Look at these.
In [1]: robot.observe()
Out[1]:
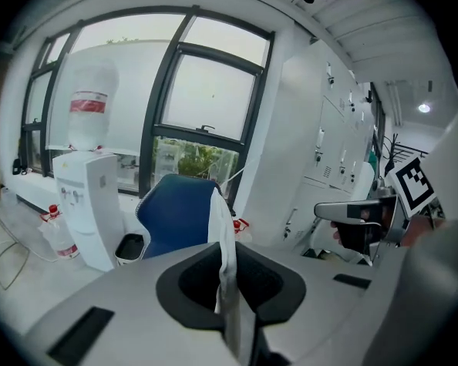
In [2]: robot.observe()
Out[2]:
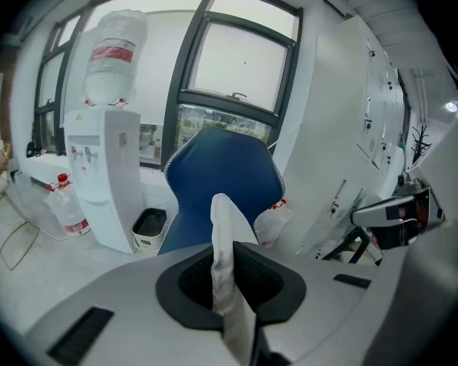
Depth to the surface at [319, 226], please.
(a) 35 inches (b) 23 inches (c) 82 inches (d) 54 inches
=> (b) 23 inches
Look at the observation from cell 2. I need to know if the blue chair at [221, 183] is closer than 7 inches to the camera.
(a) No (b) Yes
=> (a) No
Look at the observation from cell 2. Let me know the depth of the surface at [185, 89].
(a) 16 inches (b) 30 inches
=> (b) 30 inches
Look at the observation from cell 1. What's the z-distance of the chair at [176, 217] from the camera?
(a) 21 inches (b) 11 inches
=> (a) 21 inches
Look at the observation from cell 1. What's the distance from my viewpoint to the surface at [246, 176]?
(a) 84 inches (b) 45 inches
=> (b) 45 inches
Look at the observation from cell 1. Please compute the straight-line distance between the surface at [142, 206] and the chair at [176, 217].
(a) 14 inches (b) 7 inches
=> (b) 7 inches
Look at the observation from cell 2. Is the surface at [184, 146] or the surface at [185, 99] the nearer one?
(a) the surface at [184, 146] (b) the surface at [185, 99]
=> (a) the surface at [184, 146]
